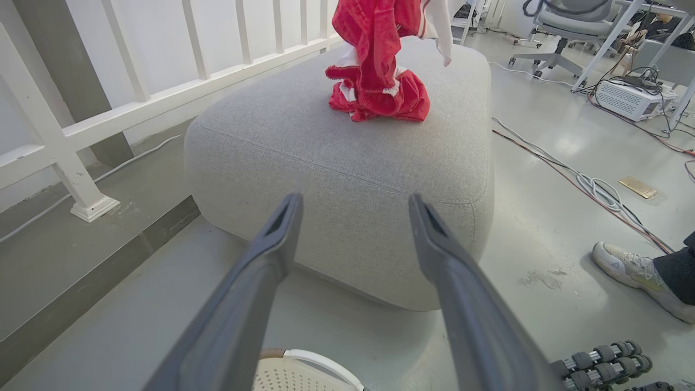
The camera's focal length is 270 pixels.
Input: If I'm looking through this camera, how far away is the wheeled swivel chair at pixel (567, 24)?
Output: approx. 1944 mm
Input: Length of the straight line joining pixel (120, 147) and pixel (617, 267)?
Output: approx. 1397 mm
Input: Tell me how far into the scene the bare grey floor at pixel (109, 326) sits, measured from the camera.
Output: approx. 461 mm
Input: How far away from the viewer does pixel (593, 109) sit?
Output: approx. 1766 mm
